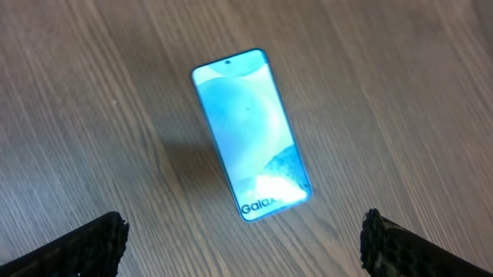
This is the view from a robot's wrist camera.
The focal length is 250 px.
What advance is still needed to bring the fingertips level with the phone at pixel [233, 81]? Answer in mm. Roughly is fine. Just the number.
176
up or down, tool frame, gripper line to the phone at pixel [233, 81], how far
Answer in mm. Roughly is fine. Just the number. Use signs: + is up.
15
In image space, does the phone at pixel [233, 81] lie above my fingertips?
yes
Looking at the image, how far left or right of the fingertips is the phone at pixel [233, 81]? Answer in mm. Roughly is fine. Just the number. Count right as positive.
-13
